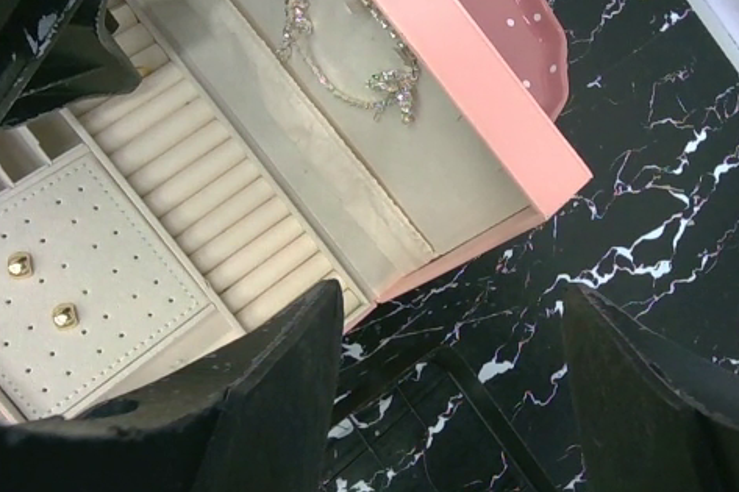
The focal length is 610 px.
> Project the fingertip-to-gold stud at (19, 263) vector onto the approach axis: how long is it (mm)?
About 93 mm.
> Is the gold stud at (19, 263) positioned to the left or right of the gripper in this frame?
Left.
